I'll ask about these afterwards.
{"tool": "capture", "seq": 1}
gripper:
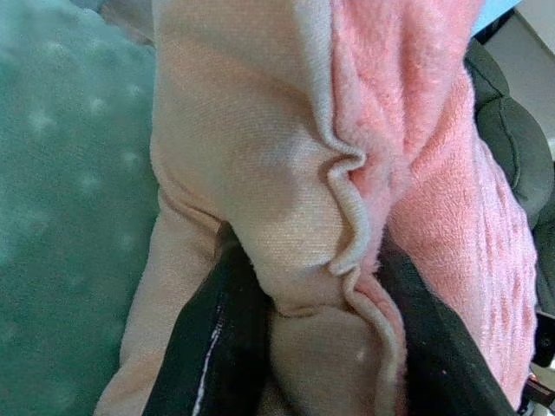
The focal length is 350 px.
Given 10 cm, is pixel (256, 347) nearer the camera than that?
yes

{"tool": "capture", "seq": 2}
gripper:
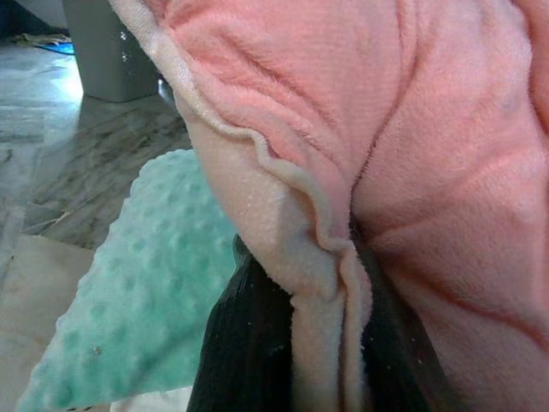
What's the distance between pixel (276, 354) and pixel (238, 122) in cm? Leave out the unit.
4.0

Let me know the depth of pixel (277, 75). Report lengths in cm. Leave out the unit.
6.6

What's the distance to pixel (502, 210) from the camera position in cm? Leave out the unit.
7.3

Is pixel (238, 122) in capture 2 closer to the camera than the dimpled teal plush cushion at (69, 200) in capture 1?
yes

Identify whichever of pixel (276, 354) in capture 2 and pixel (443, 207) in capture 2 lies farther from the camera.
pixel (443, 207) in capture 2

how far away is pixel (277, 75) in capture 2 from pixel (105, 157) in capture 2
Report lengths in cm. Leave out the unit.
117.1

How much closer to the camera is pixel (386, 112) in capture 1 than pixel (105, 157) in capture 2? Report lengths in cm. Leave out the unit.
103.3

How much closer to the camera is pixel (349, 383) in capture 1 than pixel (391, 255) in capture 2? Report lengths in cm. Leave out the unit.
2.3

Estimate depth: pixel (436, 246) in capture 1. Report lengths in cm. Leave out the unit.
8.4

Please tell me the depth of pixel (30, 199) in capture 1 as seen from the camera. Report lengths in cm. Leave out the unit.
9.6

